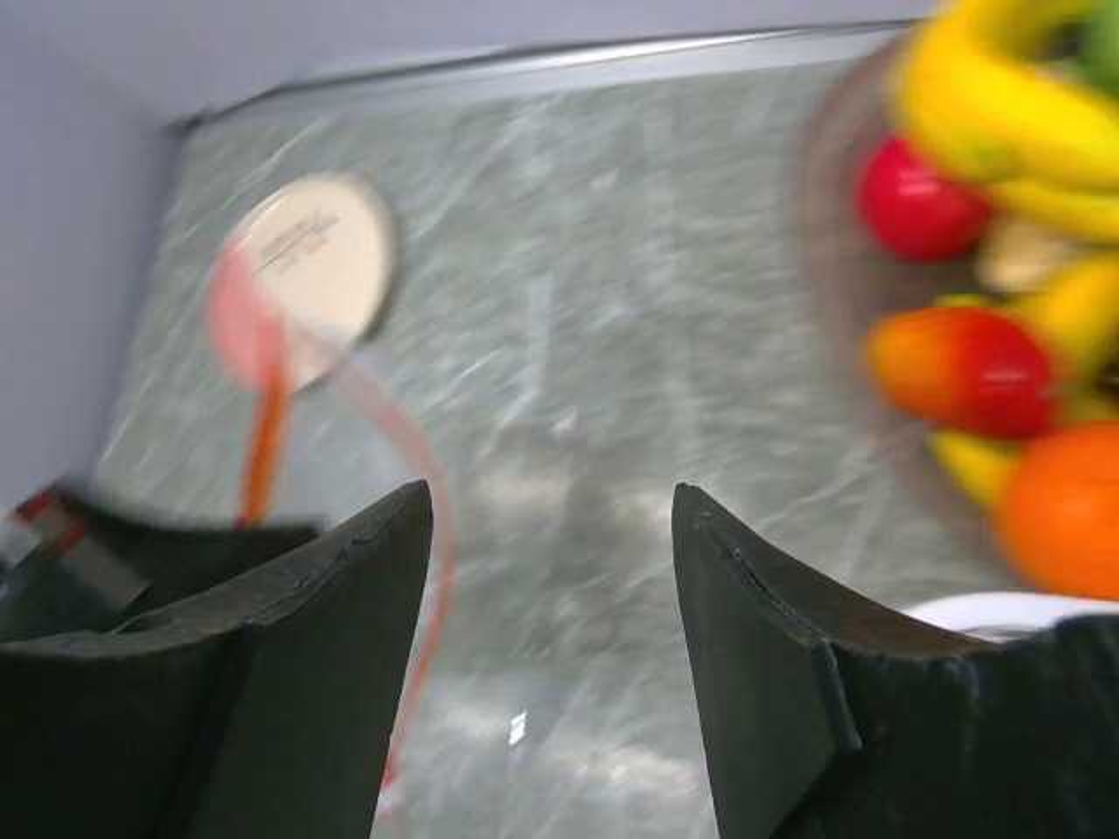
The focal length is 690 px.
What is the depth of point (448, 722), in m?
0.490
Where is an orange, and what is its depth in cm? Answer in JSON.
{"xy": [1058, 511], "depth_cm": 25.0}
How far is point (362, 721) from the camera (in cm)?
10.4
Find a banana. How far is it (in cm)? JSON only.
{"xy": [981, 464], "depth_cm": 32.4}
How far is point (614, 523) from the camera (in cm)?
47.8
